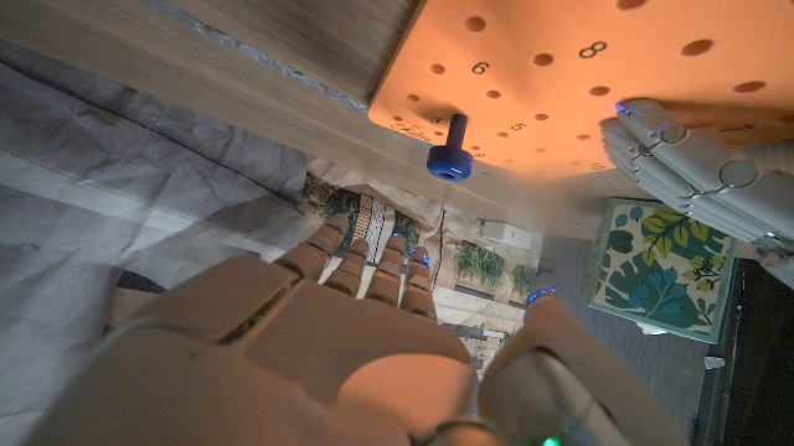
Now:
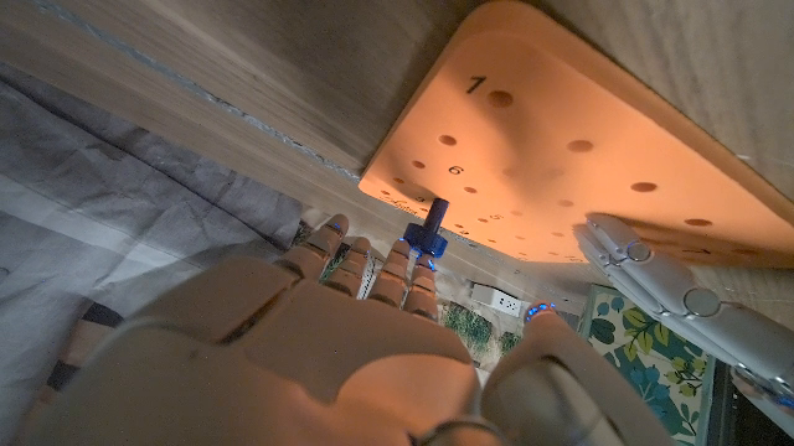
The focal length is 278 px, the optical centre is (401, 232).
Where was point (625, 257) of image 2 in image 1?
[659, 140]
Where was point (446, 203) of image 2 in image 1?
[464, 118]
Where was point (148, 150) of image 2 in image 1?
[141, 111]
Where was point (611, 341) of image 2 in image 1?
[629, 250]
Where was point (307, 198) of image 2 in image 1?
[310, 147]
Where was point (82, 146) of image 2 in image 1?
[74, 114]
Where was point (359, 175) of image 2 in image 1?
[366, 103]
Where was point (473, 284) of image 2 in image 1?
[483, 222]
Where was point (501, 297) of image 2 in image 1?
[513, 231]
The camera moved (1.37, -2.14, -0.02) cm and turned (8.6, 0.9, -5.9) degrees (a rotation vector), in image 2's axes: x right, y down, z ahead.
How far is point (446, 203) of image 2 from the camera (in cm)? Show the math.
Same point in image 1: (464, 118)
Lens distortion: small, but non-square pixels can throw off triangulation
Estimated depth ≈ 20.9 cm
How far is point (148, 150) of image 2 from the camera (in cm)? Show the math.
Same point in image 1: (141, 111)
Lens distortion: small, but non-square pixels can throw off triangulation
Estimated depth ≈ 38.5 cm
